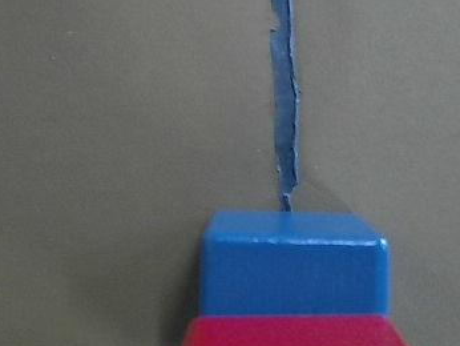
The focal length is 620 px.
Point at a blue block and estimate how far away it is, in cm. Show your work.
Location: (269, 262)
Edge pixels: (202, 262), (388, 262)
Apparent size = 388 − 202 = 186 px
Physical size ≈ 5.3 cm
Depth = focal length × physical size / apparent size = 620 × 5.3 / 186 = 17.7 cm
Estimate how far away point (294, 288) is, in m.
0.173
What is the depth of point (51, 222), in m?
0.215
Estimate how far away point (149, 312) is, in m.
0.213
